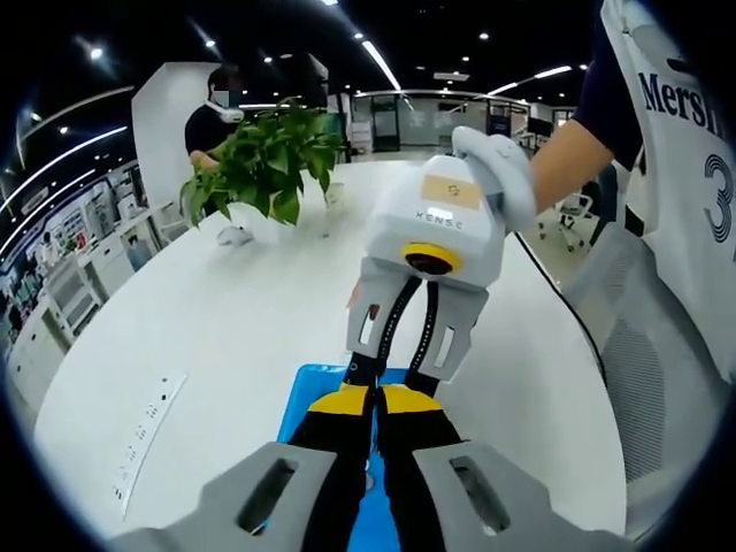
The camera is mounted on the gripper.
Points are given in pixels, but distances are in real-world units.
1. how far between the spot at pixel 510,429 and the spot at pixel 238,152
Approximately 63.7 cm.
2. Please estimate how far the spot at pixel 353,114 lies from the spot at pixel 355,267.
Approximately 663.0 cm.
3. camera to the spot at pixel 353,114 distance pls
Approximately 544.2 cm.
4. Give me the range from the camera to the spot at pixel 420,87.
Approximately 472.3 cm.
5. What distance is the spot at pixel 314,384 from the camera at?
Approximately 22.3 cm.
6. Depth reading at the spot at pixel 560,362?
Approximately 23.2 cm.
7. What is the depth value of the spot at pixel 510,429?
Approximately 18.3 cm.
